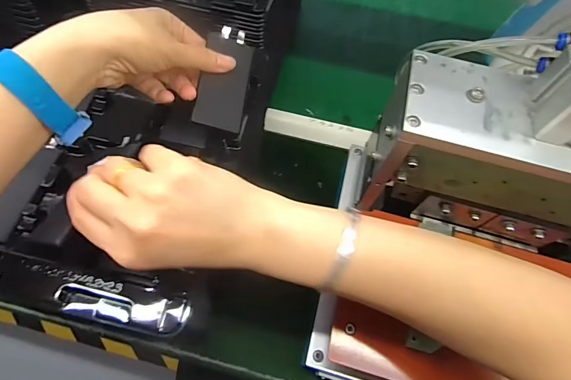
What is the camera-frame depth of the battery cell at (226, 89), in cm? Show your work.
Edge pixels: (230, 27), (210, 128)
True span parallel to the image plane ~ 9.0 cm
Span in pixels = sqrt((230 - 210)**2 + (128 - 27)**2) = 103 px
Focal length ~ 370 px
Distance = focal length * true span / span in pixels = 370 * 9.0 / 103 = 32.3 cm
